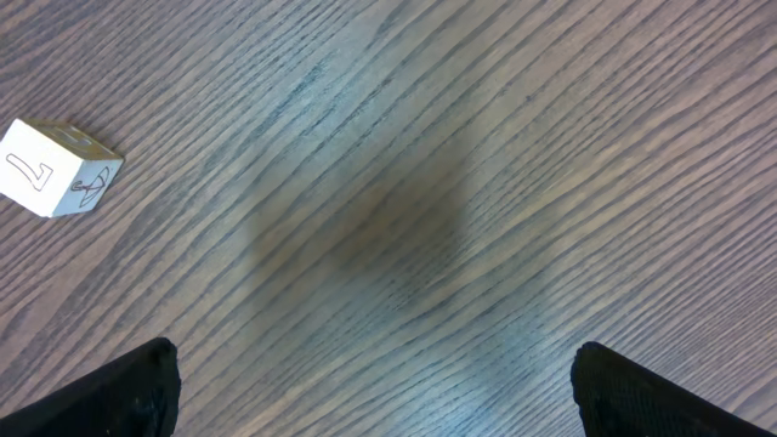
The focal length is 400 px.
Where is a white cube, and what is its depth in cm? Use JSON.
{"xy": [57, 165], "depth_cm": 16.0}
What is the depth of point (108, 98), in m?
0.185
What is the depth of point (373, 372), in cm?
21.2
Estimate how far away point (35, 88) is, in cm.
18.3
